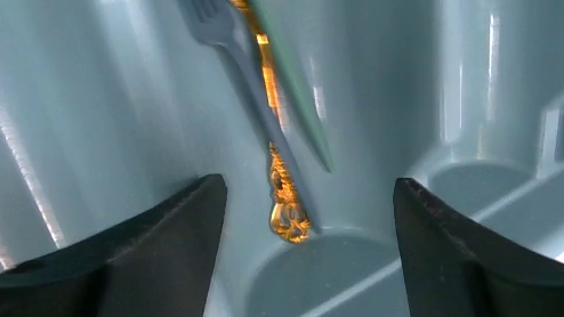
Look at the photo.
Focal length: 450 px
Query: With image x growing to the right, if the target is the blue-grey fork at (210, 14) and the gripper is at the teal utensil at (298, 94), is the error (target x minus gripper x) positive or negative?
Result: negative
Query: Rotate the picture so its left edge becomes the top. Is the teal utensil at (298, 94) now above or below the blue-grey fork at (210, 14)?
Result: below
